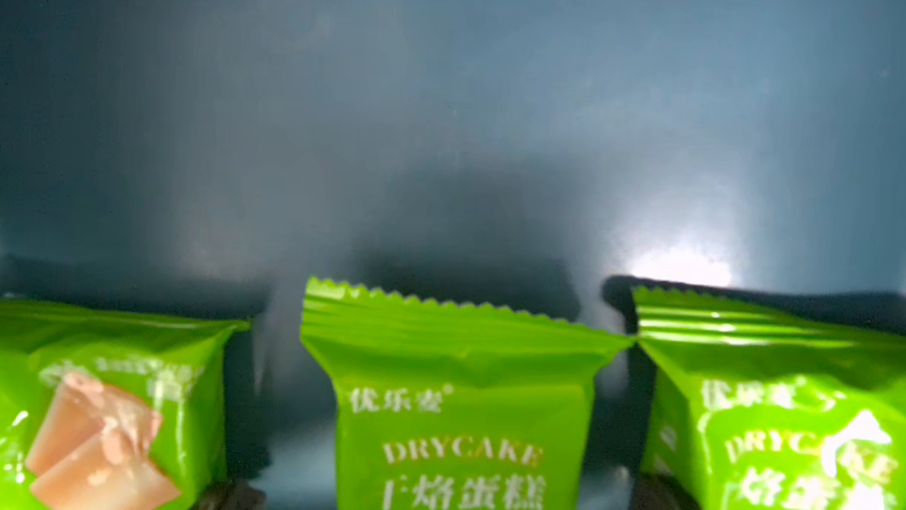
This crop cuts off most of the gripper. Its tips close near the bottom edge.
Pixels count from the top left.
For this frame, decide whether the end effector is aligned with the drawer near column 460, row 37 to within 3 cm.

no

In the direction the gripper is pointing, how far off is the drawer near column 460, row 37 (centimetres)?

2.9 cm

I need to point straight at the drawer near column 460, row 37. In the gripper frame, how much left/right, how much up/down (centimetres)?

right by 0.7 cm, then up by 7.4 cm

